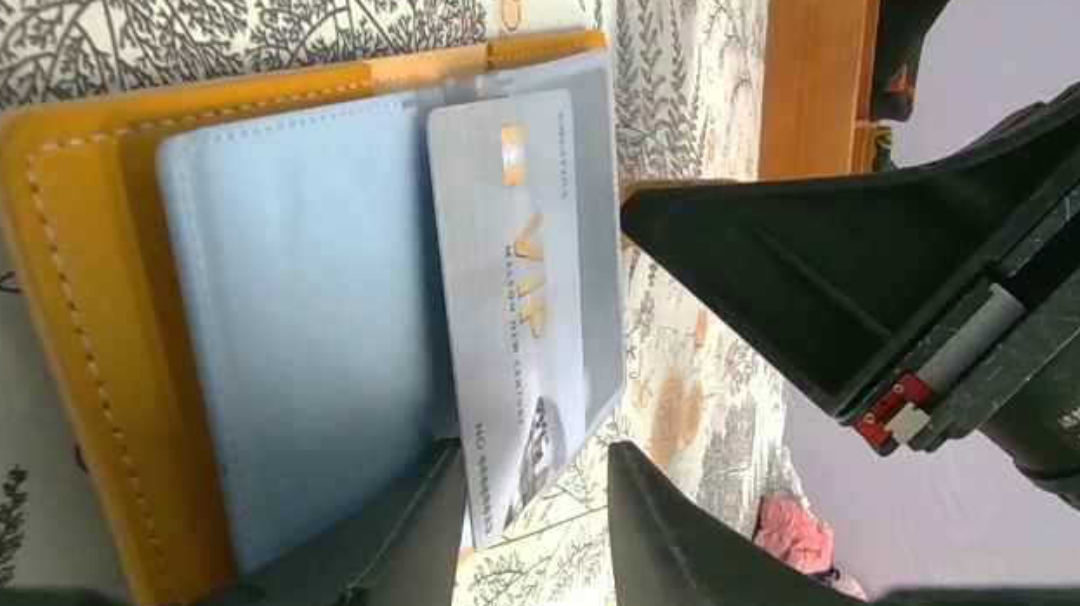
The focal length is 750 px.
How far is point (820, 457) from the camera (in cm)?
68.1
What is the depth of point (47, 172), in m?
0.072
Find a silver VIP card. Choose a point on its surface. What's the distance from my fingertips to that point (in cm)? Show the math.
Where the fingertips would meet: pixel (536, 454), depth ≈ 14.9 cm
Silver VIP card: pixel (504, 188), depth ≈ 13.9 cm
Forward = object depth − fingertip depth = 13.9 − 14.9 = -1.0 cm
Right of the fingertips ≈ -0.6 cm
Down from the fingertips ≈ -5.1 cm
Total distance = √(forward² + right² + down²) = √((-1.0)² + (-0.6)² + (-5.1)²) = 5.2 cm
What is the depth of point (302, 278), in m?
0.097
